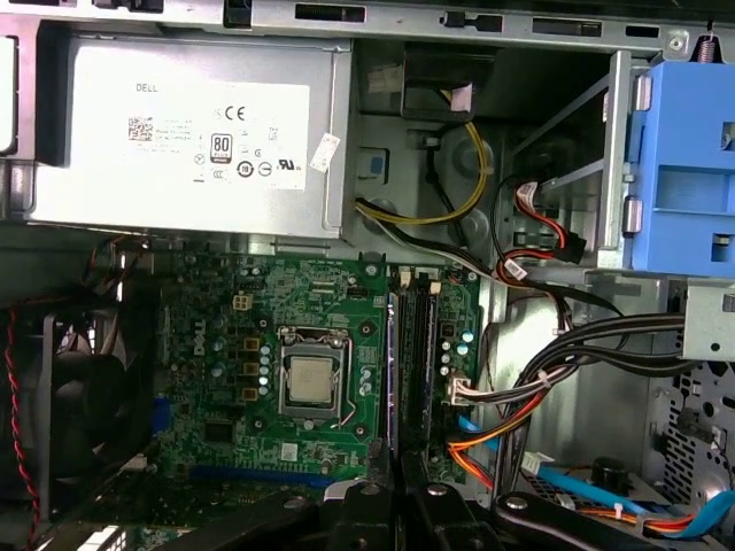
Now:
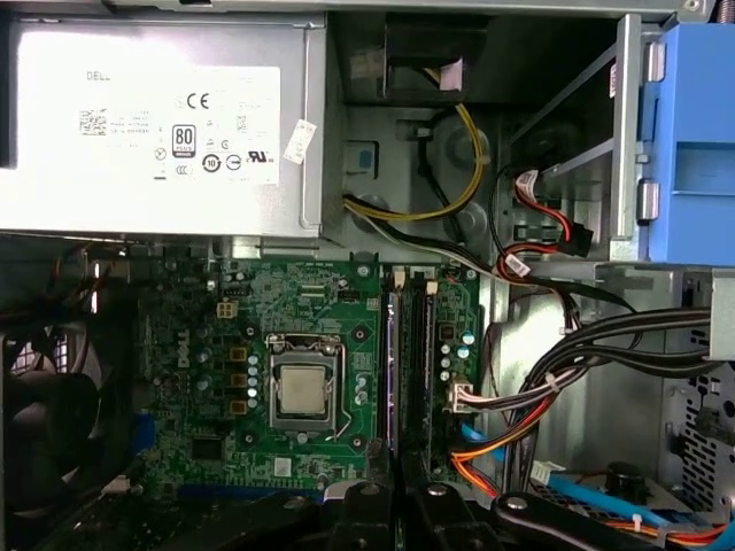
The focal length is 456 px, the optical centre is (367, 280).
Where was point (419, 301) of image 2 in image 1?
[423, 300]
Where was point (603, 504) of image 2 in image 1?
[588, 494]
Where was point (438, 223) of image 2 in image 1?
[442, 227]
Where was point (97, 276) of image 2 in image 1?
[122, 266]
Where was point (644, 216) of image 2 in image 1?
[629, 229]
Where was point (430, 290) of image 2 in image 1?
[433, 290]
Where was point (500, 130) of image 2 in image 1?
[503, 141]
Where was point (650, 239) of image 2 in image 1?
[633, 250]
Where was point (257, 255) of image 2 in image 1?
[272, 252]
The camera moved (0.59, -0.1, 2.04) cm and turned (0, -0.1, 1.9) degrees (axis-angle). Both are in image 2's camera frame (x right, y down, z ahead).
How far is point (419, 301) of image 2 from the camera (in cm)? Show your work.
In image 1: (423, 300)
Lens distortion: small
Without the rotation = (423, 300) rotated by (0, 0.1, -1.9) degrees = (424, 298)
Disparity in x = 424 - 419 = 5 px, too small to triangulate
Depth by eye ≈ 30.2 cm
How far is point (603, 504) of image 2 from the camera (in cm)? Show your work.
In image 1: (588, 494)
Lens distortion: small
Without the rotation = (588, 494) rotated by (0, 0.1, -1.9) degrees = (596, 487)
Disparity in y = 487 - 504 = -17 px
Pixels from centre = 487 - 280 = 207 px
Depth = (focal length × move down - pixels from centre × move ahead) / disparity = (456 × (-0.1) - 207 × 2.04) / (-17) = (-45.6 - 422.28) / (-17) = -467.88 / (-17) = 27.5 cm
